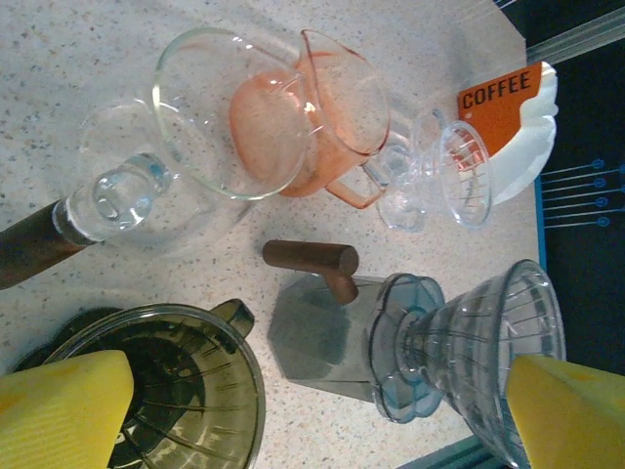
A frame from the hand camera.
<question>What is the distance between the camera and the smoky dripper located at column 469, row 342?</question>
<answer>The smoky dripper located at column 469, row 342 sits about 178 mm away.</answer>
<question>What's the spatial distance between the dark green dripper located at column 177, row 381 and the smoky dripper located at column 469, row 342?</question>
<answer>Around 154 mm.</answer>
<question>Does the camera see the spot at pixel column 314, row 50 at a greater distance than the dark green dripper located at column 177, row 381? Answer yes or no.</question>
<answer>yes</answer>
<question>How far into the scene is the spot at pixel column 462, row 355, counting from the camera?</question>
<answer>The depth is 180 mm.</answer>
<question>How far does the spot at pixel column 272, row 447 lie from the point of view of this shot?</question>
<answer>The depth is 284 mm.</answer>
